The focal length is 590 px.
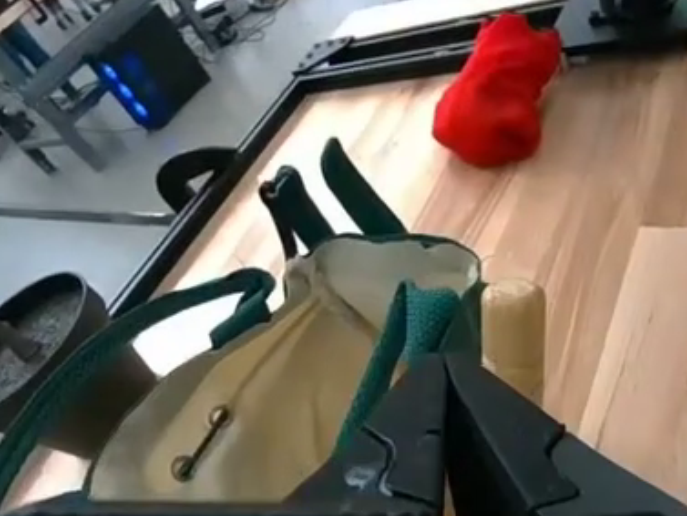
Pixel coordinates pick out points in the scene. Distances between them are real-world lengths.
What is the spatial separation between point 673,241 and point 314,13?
365.8cm

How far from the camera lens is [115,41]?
10.610 feet

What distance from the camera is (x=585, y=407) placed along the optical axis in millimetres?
295

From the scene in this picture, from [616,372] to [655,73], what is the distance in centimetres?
27.0

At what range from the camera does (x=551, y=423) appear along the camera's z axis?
7.3 centimetres

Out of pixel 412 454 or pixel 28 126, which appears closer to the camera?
pixel 412 454

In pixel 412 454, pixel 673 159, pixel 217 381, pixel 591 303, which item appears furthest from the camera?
pixel 673 159

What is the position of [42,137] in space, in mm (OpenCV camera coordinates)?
(-1779, -710, 3668)

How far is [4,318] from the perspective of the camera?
449mm

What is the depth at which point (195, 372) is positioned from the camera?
0.238m

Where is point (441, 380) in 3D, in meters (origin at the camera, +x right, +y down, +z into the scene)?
(0.016, 0.019, 0.091)

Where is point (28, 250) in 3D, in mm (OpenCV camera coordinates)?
(-1560, -32, 3044)

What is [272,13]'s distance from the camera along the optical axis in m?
4.029

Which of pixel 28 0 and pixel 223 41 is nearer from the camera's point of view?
pixel 28 0

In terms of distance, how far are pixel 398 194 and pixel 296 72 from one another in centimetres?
29.9

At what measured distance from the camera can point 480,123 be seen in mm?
439

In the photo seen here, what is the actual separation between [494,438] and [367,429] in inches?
0.63

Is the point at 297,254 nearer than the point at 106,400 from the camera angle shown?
Yes

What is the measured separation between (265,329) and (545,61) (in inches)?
13.64

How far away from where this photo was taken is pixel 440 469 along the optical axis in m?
0.064

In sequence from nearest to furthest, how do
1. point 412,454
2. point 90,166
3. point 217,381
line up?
1. point 412,454
2. point 217,381
3. point 90,166

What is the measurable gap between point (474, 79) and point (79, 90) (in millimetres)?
3651

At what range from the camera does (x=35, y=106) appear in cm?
316.1
